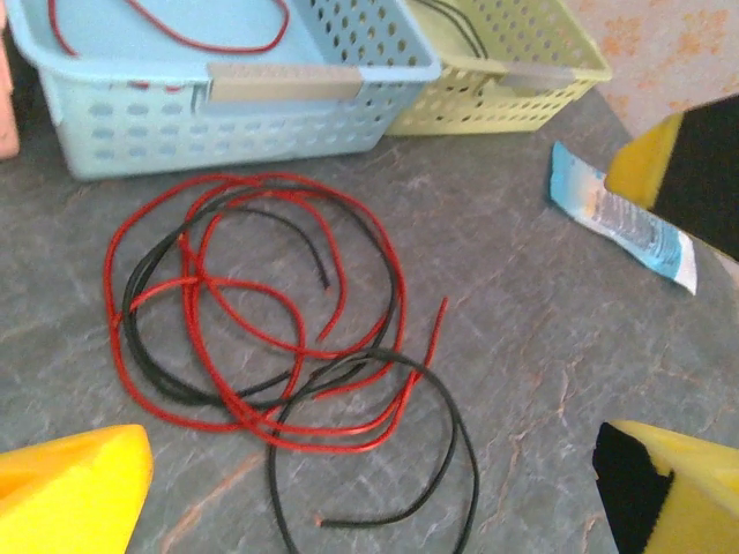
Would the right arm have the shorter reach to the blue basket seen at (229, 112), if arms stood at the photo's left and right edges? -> no
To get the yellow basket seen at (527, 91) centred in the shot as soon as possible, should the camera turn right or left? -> right
